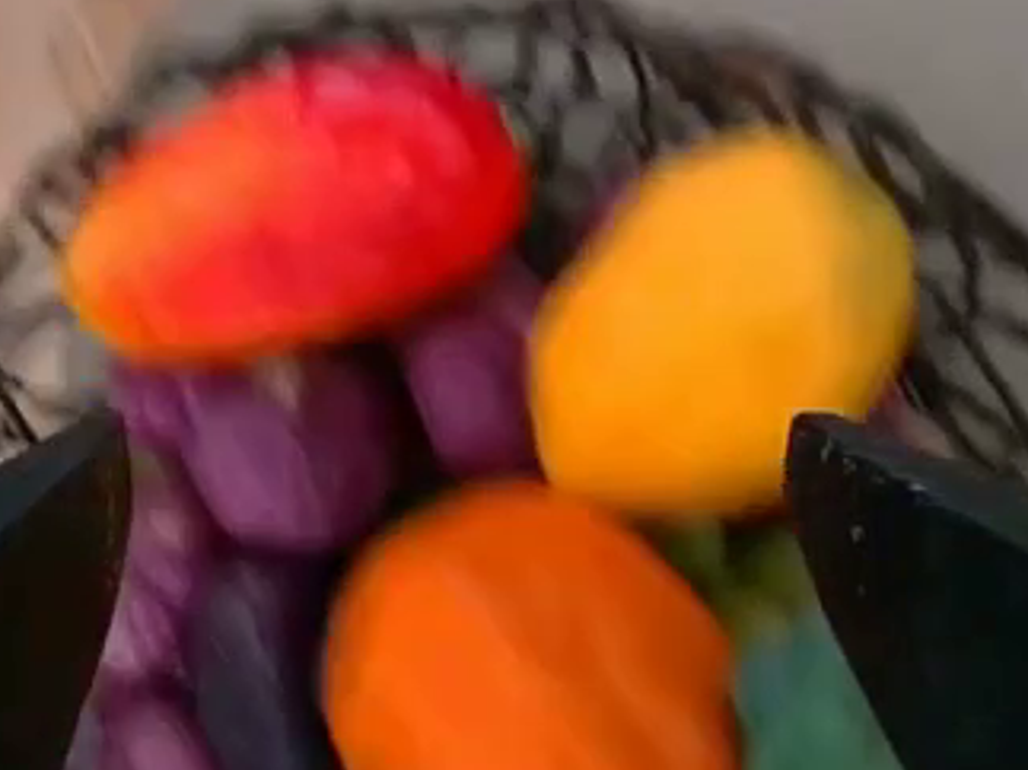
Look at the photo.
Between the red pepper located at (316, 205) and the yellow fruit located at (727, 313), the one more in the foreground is the yellow fruit.
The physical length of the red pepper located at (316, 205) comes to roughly 0.102 metres.
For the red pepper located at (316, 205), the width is 0.057 metres.
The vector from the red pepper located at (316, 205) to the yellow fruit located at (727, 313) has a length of 0.080 metres.
